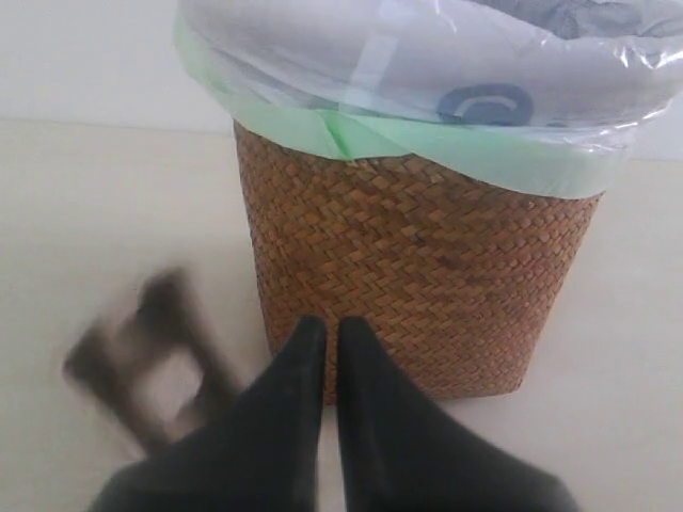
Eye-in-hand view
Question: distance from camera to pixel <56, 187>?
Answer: approximately 17.4in

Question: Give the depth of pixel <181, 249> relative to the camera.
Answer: approximately 15.1in

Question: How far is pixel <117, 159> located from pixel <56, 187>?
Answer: approximately 2.8in

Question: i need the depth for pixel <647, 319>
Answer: approximately 14.2in

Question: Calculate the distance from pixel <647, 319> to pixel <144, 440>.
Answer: approximately 12.7in

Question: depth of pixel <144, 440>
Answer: approximately 9.9in

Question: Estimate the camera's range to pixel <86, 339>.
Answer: approximately 11.8in

